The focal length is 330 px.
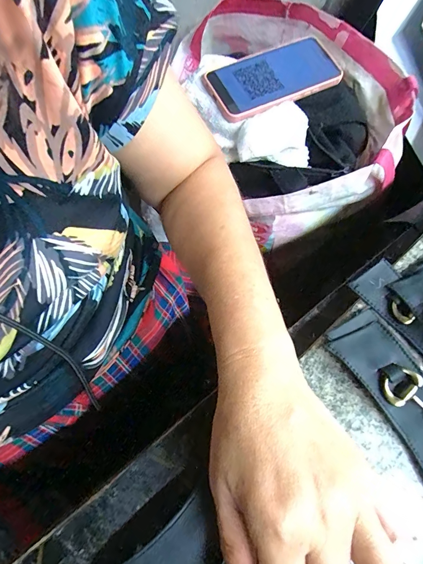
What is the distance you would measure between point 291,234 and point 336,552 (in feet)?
1.112

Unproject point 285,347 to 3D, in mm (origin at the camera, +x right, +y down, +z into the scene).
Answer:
(48, 42, 211)

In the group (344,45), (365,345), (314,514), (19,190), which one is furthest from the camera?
(344,45)

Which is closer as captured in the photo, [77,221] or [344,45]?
[77,221]

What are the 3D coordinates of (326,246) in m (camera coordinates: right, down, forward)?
(0.167, -0.052, 0.473)

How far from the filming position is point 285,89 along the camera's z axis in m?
0.396

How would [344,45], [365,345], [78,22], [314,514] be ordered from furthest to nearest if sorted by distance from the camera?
[344,45], [365,345], [78,22], [314,514]

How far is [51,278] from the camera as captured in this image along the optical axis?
238 millimetres

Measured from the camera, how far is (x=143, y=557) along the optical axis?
19.2 cm

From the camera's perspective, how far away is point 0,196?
19.4cm

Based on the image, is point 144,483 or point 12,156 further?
point 144,483

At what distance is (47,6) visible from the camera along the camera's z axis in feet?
0.534

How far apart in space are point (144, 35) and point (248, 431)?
0.242 m

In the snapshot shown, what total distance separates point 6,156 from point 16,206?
1.28 inches

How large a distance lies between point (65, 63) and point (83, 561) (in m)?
0.300

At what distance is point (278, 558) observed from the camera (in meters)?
0.149

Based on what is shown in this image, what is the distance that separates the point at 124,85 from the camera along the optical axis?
0.683 ft

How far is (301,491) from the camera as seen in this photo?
15.6cm

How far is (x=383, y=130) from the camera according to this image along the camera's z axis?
429 mm

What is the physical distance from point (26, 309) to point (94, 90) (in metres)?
0.157

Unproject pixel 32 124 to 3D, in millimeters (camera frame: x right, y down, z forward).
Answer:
(-104, -92, 189)

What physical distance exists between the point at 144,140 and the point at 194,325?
292 millimetres

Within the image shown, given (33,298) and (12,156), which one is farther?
(33,298)
